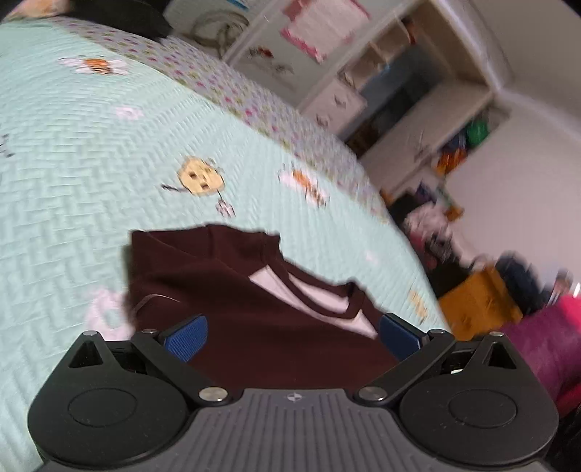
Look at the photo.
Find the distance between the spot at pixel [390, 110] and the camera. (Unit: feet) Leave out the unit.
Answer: 12
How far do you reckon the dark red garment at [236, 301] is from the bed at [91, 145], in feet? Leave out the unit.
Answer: 1
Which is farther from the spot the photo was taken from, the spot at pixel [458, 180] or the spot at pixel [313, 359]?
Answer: spot at pixel [458, 180]
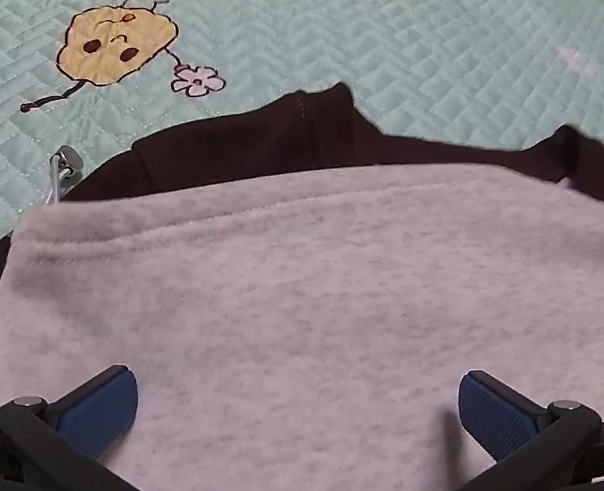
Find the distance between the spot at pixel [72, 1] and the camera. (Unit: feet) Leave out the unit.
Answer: 1
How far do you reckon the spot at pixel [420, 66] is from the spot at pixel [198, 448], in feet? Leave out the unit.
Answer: 1
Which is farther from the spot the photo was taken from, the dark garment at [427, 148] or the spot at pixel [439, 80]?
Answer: spot at pixel [439, 80]
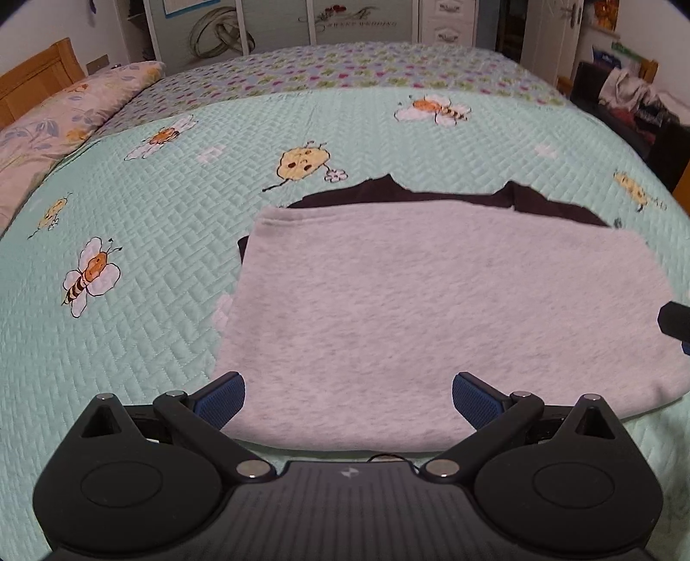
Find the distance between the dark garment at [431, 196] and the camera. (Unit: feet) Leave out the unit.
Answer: 1
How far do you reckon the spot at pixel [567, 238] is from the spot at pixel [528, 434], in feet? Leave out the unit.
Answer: 1
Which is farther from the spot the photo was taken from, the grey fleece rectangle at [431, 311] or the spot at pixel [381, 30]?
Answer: spot at pixel [381, 30]
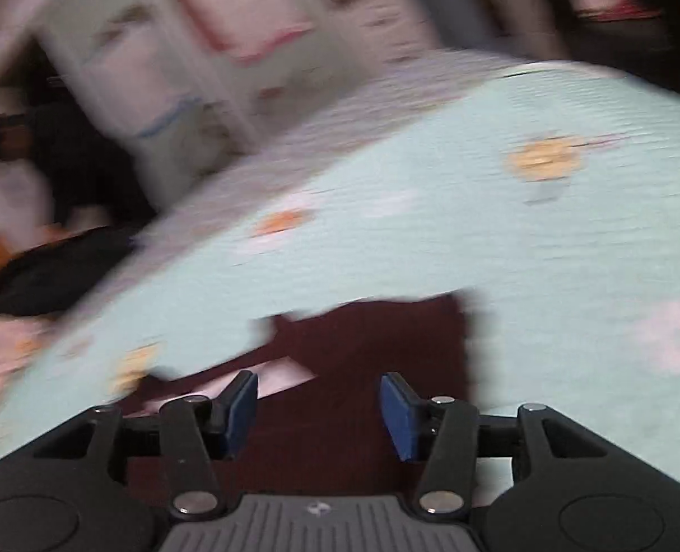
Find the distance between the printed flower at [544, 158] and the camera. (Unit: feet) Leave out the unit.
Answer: 1
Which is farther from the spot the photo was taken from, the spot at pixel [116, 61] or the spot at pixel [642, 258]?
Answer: spot at pixel [116, 61]
